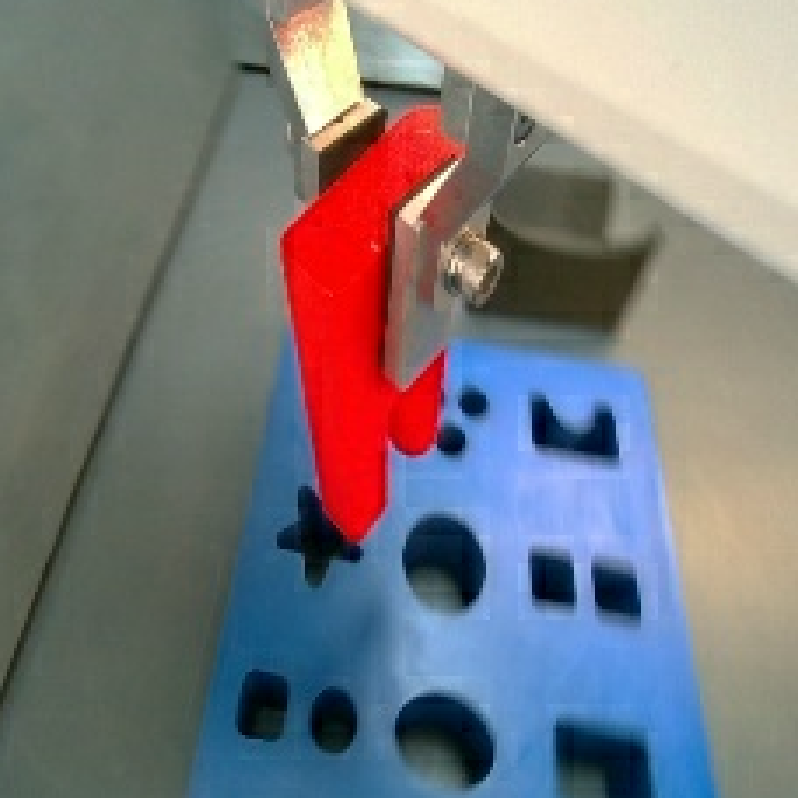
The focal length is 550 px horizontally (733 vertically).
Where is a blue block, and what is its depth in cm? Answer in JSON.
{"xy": [551, 663], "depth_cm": 26.5}
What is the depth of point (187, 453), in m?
0.374
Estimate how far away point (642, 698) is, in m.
0.258
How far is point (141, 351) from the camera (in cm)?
41.3
